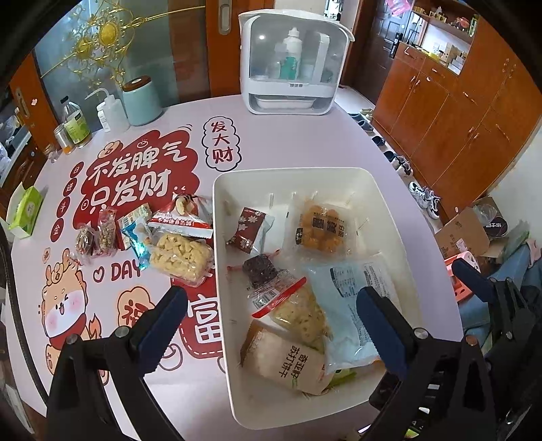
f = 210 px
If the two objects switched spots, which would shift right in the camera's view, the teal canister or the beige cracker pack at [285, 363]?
the teal canister
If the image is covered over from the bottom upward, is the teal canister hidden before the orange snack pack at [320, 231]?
no
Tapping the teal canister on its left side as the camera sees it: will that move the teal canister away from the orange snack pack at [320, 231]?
no
